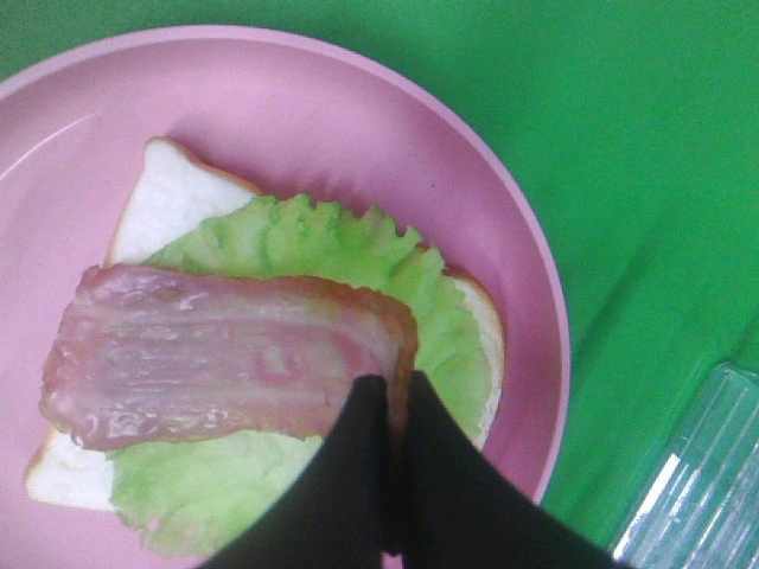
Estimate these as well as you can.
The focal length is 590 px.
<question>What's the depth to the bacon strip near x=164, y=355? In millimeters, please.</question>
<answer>146</answer>
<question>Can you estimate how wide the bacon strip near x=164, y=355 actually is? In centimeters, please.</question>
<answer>4</answer>
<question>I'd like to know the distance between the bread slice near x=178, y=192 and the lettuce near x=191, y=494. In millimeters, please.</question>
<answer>88</answer>
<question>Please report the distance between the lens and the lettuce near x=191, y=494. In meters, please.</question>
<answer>0.18</answer>
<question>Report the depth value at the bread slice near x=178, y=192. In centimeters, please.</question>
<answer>16</answer>
